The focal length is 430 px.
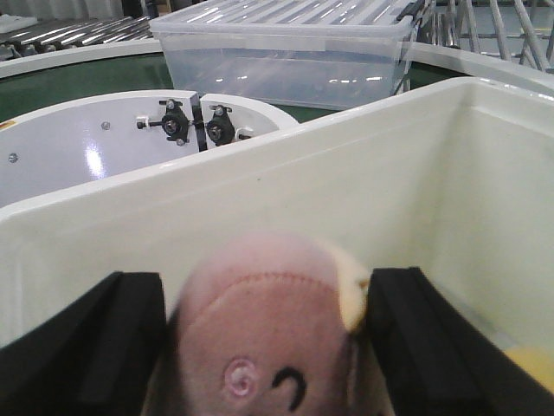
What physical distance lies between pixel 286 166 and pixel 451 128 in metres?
0.15

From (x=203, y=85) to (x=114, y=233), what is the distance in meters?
0.69

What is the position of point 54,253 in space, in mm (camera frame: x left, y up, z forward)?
(119, -37, 245)

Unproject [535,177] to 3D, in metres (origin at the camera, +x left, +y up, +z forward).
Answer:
(-0.190, 0.007, 0.303)

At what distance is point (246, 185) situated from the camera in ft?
0.93

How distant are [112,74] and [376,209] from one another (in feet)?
3.55

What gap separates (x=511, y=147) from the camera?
31.4cm

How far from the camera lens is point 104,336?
8.5cm

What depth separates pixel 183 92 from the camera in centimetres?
88.8

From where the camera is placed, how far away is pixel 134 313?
0.300ft

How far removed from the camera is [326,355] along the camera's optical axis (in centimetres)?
9.7

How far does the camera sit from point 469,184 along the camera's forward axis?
0.35 m

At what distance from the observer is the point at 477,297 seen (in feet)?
1.24

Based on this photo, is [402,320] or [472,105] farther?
[472,105]

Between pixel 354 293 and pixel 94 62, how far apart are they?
1434 millimetres

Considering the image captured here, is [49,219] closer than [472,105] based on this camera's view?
Yes

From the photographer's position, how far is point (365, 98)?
0.76 meters

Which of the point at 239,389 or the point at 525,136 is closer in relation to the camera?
the point at 239,389

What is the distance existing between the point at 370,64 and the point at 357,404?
2.229 feet

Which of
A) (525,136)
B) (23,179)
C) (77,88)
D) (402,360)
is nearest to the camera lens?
(402,360)

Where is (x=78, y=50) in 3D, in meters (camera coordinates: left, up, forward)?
(0.597, 0.440, 1.389)

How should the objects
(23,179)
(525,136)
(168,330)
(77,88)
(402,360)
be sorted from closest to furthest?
1. (402,360)
2. (168,330)
3. (525,136)
4. (23,179)
5. (77,88)

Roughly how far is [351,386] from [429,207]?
309mm
